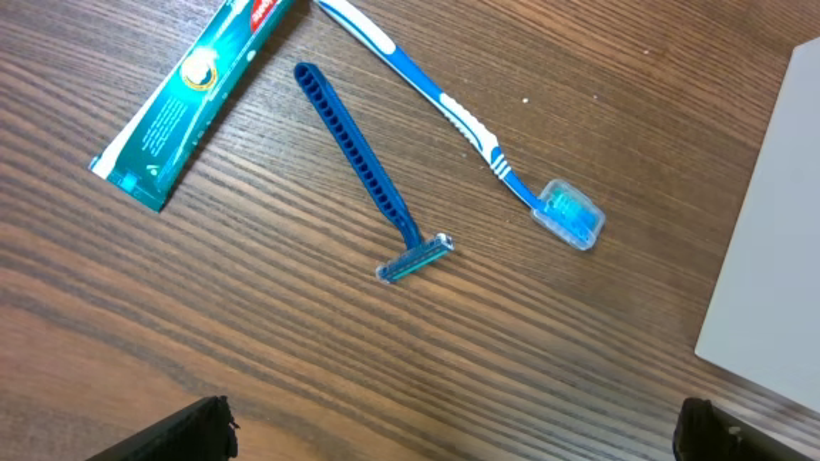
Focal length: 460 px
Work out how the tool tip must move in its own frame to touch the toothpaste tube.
14.8 cm to the left, then 1.8 cm up, then 14.1 cm forward.
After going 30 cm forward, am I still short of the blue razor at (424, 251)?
Nope.
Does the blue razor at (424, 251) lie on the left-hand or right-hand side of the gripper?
Left.
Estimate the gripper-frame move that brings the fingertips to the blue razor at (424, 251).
1.5 cm to the left, then 2.5 cm down, then 13.5 cm forward.
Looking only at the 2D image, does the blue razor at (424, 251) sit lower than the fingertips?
Nope.
